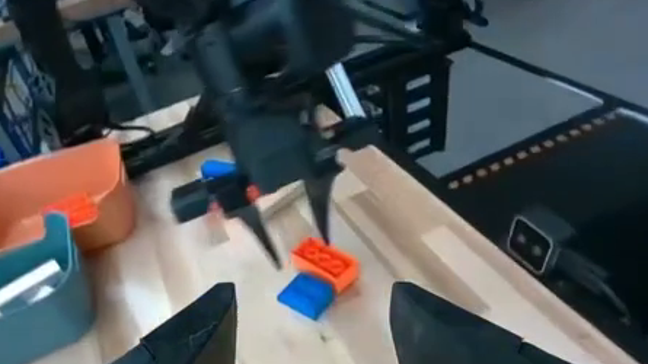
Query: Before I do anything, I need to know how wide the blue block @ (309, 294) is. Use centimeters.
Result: 4.4 cm
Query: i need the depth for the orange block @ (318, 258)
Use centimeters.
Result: 47.9 cm
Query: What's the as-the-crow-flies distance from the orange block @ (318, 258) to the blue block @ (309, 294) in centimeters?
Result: 4.4 cm
